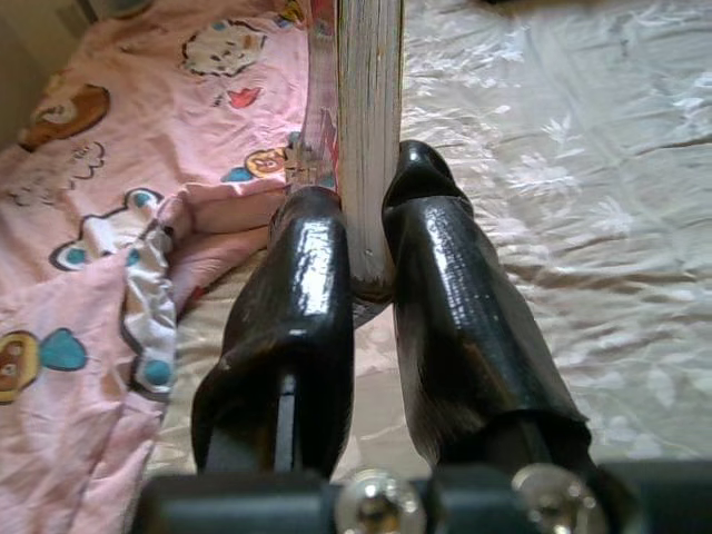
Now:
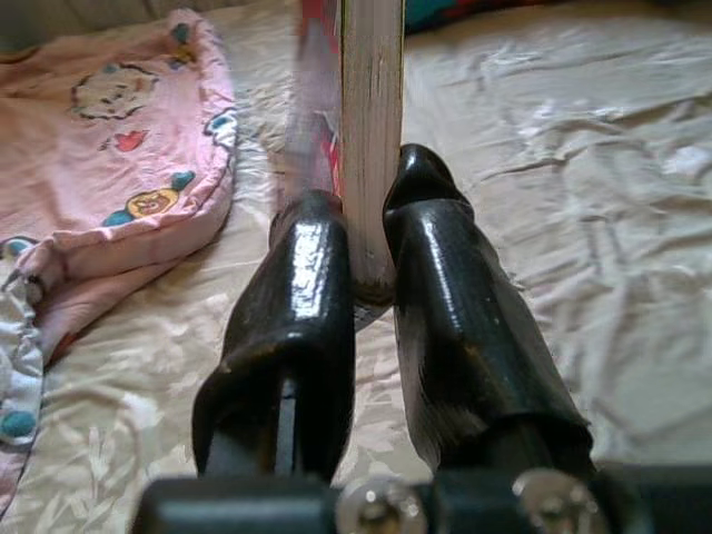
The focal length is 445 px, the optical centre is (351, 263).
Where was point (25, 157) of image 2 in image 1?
[142, 111]
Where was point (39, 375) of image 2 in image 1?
[173, 326]
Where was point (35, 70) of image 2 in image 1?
[145, 26]
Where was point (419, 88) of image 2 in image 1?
[551, 52]
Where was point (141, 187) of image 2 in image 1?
[258, 145]
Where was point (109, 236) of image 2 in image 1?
[239, 191]
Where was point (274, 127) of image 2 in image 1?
hidden
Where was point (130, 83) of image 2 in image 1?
[238, 41]
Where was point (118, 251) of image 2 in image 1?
[245, 208]
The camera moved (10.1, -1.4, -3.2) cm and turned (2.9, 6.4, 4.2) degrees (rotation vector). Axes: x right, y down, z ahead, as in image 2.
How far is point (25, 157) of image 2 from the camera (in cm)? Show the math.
In image 1: (142, 111)
Lens distortion: small
With the camera's turn undone = (142, 111) rotated by (-2.9, -6.4, -4.2) degrees = (71, 145)
Disparity in x = 71 - 25 = 46 px
Pixels from centre = 71 - 351 = -280 px
Depth = (focal length * move right - pixels from centre * move ahead) / disparity = (445 * 10.1 - (-280) * (-3.2)) / 46 = (4494.5 - 896) / 46 = 3598.5 / 46 = 78.2 cm
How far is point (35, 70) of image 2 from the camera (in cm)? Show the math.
In image 1: (145, 26)
Lens distortion: small
With the camera's turn undone = (145, 26) rotated by (-2.9, -6.4, -4.2) degrees = (70, 58)
Disparity in x = 70 - 35 = 35 px
Pixels from centre = 70 - 351 = -281 px
Depth = (focal length * move right - pixels from centre * move ahead) / disparity = (445 * 10.1 - (-281) * (-3.2)) / 35 = (4494.5 - 899.2) / 35 = 3595.3 / 35 = 102.7 cm
